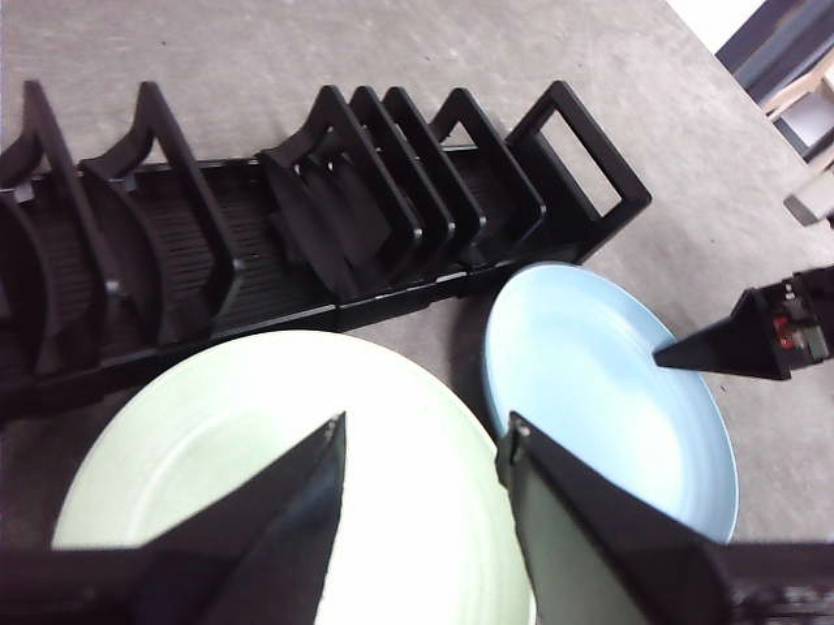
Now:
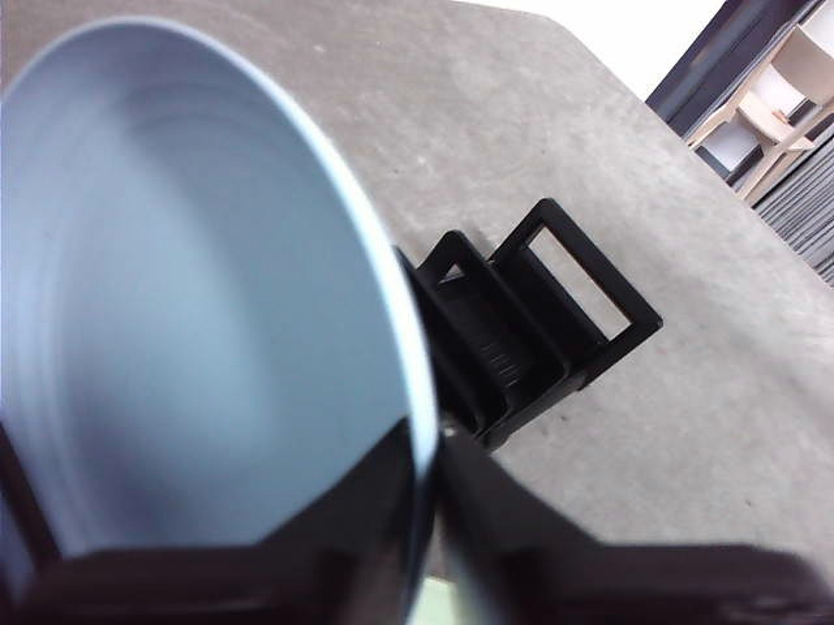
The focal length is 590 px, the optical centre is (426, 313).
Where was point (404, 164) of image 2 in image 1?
[436, 54]
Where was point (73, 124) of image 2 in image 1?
out of view
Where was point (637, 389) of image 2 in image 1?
[631, 278]
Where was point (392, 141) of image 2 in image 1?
[428, 32]
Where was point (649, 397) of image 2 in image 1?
[641, 287]
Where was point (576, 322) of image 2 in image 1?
[574, 199]
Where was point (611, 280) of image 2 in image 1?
[610, 159]
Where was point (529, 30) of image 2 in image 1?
out of view
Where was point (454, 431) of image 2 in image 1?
on the gripper
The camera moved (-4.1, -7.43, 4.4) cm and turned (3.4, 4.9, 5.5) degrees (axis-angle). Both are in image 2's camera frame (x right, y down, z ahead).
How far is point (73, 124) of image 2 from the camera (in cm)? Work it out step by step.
Same point in image 1: out of view, so can't triangulate
Depth ≈ 18.9 cm
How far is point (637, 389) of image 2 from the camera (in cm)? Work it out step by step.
Same point in image 1: (631, 278)
Lens distortion: small
Corrected for the turn = (631, 278) rotated by (-3.4, -4.9, -5.5) degrees = (573, 297)
Disparity in y = 297 - 389 = -92 px
Pixels from centre = 297 - 313 = -16 px
Depth = (focal length × move down - pixels from centre × move ahead) / disparity = (590 × (-7.43) - (-16) × 4.4) / (-92) = (-4383.7 - (-70.4)) / (-92) = -4313.3 / (-92) = 46.9 cm
